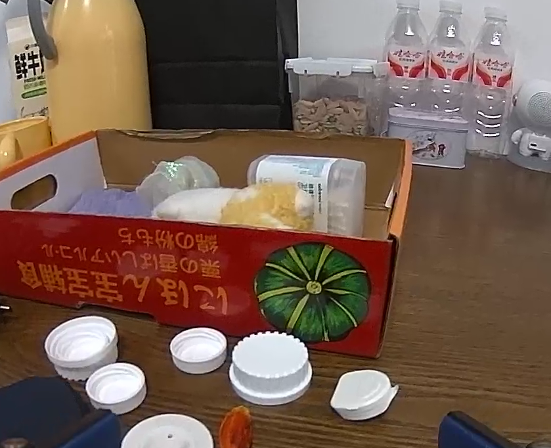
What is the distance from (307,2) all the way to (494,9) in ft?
0.901

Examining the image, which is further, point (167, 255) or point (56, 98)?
point (56, 98)

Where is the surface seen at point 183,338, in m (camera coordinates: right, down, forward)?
(-0.050, 0.061, 0.254)

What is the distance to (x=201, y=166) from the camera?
1.322 ft

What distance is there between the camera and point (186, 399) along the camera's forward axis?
0.223 metres

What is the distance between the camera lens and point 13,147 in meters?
0.531

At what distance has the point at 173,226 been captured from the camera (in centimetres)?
24.7

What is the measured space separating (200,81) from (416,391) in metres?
0.553

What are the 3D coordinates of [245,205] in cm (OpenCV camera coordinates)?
(-1.9, -1.2, 30.8)

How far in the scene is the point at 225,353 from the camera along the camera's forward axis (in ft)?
0.816

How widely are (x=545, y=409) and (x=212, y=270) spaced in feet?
0.615

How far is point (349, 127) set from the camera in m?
0.614

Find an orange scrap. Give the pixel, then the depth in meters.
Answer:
[236,433], 0.189 meters

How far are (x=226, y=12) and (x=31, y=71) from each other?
306 millimetres

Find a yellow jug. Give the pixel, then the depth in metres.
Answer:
(96, 42), 0.542 metres

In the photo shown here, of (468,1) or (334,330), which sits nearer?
(334,330)

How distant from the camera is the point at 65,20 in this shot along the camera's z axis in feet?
1.727

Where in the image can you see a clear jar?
[310,184]

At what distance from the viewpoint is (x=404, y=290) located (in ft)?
1.042

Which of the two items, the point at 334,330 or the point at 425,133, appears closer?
the point at 334,330
